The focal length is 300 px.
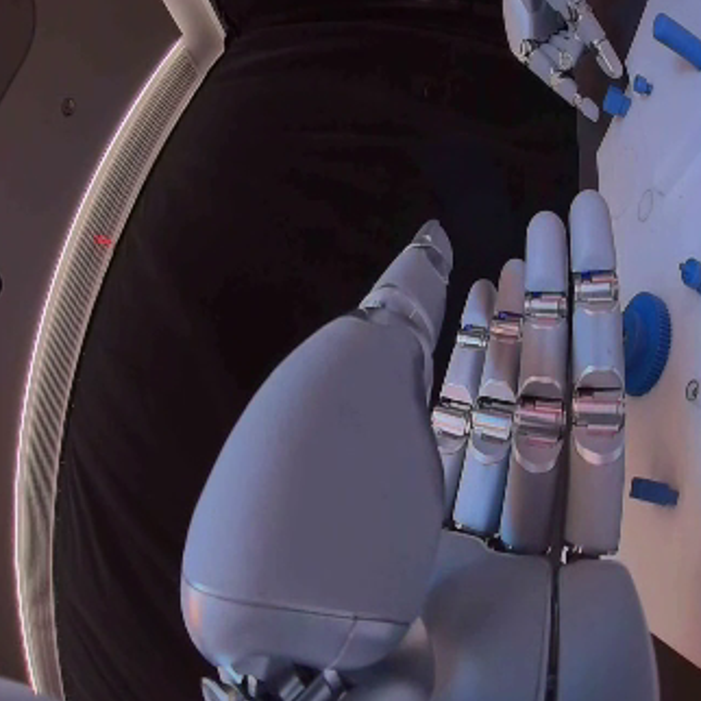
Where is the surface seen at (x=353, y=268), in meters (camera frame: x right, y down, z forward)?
(0.006, -0.153, 0.685)

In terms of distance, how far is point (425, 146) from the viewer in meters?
0.701

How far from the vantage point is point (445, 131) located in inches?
27.42

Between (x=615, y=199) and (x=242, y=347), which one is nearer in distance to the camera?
(x=615, y=199)

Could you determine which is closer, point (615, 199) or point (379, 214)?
point (615, 199)

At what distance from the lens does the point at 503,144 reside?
2.133 feet

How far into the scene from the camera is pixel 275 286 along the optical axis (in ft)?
2.397

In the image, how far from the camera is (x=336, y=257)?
2.301ft

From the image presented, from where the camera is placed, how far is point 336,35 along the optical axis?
0.879 meters

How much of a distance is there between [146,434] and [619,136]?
3.699ft

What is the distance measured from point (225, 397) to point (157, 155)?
96.2 centimetres

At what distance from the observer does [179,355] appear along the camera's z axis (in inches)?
30.65

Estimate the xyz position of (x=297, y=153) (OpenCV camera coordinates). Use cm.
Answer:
(-16.7, -45.9, 79.8)

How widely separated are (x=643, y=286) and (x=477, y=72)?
876 millimetres

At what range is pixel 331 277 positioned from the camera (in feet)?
2.280

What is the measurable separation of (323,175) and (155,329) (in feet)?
2.044

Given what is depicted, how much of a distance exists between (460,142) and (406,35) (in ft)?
1.521

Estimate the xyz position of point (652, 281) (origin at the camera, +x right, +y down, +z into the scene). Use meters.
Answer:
(0.217, -0.042, 0.141)

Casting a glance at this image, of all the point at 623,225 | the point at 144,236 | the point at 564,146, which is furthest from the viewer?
the point at 144,236

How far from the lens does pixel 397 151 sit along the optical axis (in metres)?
0.718

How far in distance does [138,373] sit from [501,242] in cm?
106.9

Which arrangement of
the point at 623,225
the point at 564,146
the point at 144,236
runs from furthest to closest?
the point at 144,236
the point at 564,146
the point at 623,225

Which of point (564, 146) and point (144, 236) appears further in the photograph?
point (144, 236)
